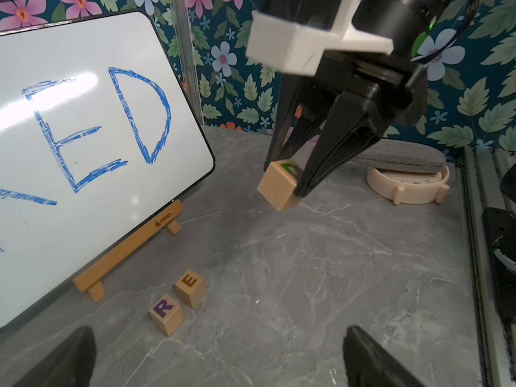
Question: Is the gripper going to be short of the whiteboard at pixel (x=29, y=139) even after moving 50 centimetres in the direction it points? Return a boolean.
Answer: False

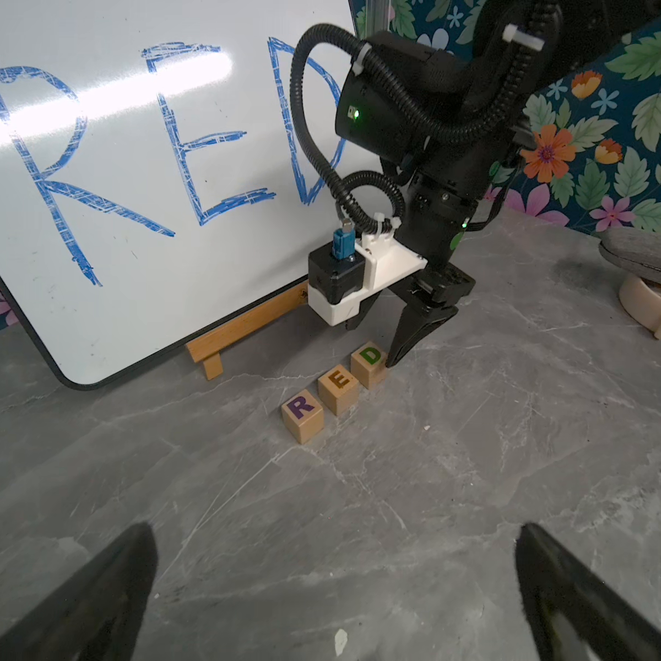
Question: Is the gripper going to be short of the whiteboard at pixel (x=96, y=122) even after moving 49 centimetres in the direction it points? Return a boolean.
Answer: False

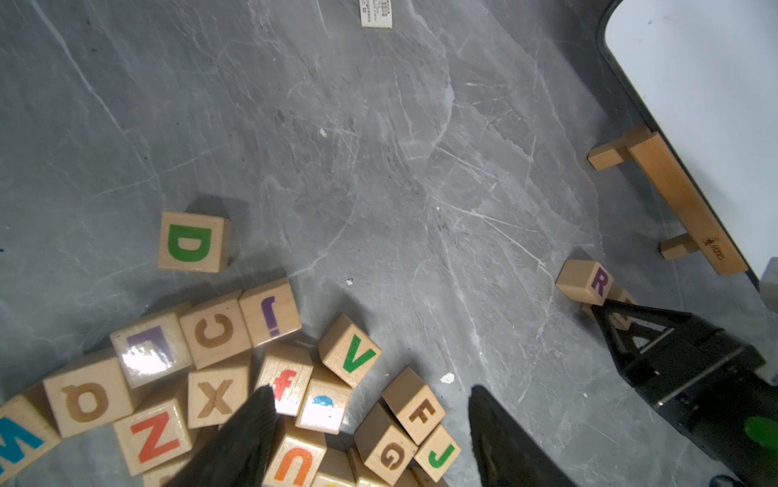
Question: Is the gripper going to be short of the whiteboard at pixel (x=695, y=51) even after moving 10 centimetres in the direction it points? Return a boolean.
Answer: True

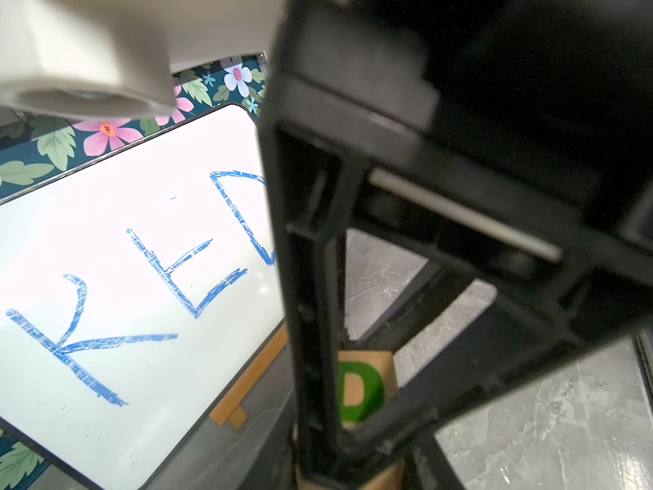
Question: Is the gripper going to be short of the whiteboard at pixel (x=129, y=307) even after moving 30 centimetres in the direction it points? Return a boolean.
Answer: False

